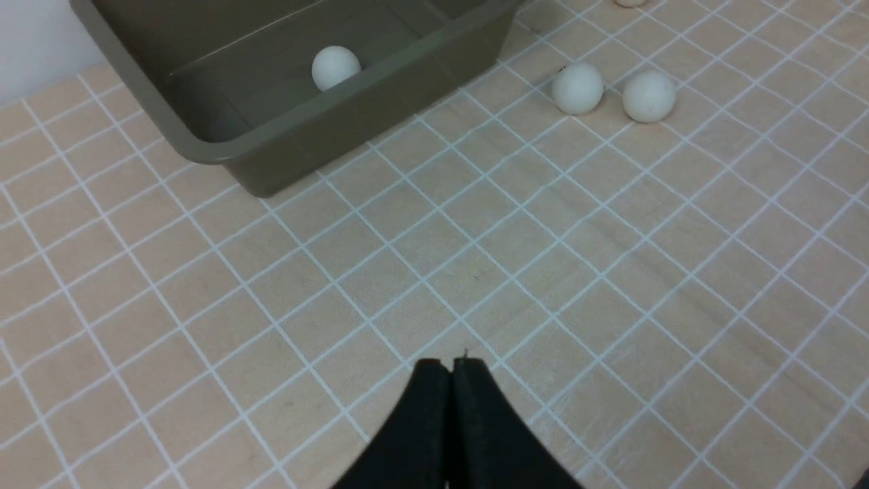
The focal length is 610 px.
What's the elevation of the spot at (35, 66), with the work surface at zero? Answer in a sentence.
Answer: Its height is 1.5 cm.
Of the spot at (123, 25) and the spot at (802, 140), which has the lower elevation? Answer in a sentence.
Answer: The spot at (802, 140) is lower.
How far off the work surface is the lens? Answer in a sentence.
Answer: It's 37.0 cm up.
